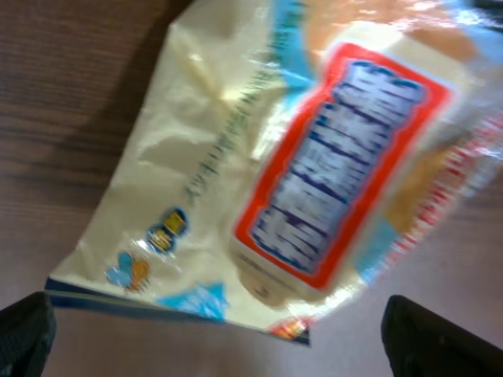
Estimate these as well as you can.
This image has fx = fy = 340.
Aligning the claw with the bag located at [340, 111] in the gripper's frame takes 0.04 m right and 0.05 m up.
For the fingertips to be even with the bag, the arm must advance 0.05 m.
